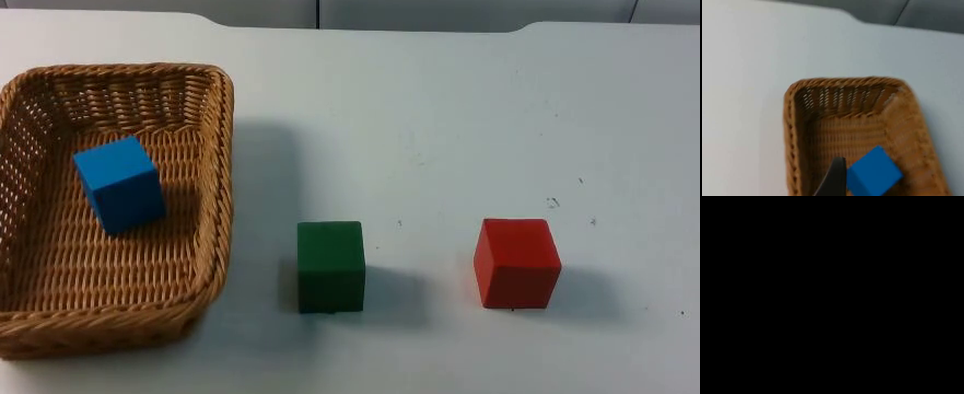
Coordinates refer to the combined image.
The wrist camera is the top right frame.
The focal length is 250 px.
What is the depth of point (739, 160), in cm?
35.2
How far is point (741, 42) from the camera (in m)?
0.452
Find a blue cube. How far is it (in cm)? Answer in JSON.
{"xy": [876, 172], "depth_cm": 31.8}
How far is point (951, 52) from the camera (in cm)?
56.3
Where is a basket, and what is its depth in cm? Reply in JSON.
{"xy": [845, 81], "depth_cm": 37.4}
